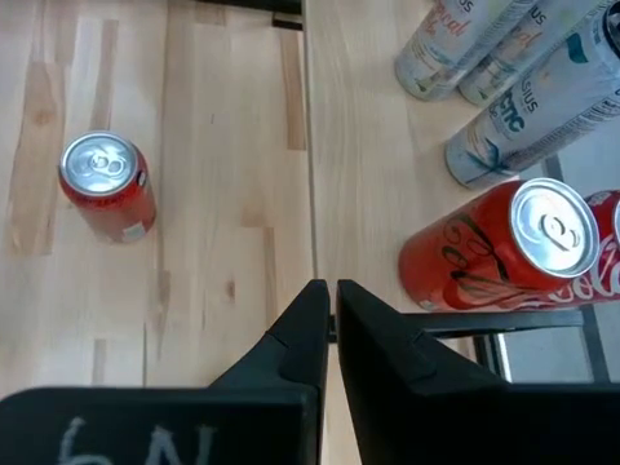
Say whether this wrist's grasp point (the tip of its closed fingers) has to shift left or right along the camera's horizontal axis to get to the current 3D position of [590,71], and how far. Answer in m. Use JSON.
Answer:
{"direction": "right", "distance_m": 0.147}

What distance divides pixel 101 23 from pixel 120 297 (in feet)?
1.05

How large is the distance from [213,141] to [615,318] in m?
1.73

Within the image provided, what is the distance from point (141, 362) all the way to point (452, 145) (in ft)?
1.12

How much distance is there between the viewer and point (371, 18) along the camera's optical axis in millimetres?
391

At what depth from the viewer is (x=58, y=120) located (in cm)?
43.2

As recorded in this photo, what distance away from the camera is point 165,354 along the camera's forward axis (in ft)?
1.30

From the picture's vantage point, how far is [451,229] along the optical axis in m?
0.26

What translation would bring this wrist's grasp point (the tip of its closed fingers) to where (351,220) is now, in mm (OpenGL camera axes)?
(24, 27, -216)

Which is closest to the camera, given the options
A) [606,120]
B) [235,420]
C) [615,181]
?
[235,420]

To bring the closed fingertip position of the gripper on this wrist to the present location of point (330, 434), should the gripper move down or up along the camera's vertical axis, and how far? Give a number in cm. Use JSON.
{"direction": "down", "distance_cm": 18.2}

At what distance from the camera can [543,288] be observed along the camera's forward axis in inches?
8.62

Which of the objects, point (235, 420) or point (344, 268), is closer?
point (235, 420)

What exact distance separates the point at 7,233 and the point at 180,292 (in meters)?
0.17

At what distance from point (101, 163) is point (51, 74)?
0.716ft

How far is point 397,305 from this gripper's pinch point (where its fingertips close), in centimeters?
21.4

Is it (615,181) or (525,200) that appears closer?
(525,200)

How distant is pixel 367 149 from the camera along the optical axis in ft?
1.14

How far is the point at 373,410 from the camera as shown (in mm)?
74

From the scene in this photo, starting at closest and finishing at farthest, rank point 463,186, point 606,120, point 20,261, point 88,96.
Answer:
point 606,120, point 463,186, point 20,261, point 88,96

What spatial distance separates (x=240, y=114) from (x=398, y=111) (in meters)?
0.20

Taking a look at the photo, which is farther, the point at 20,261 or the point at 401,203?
the point at 20,261

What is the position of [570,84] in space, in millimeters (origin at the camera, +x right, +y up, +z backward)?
(150, 85, -243)

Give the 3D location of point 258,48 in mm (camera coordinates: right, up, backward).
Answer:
(-64, 232, -523)

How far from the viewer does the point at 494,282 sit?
0.23 m

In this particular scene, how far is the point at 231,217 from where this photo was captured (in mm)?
453

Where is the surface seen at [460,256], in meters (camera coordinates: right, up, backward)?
(0.088, -0.014, -0.248)
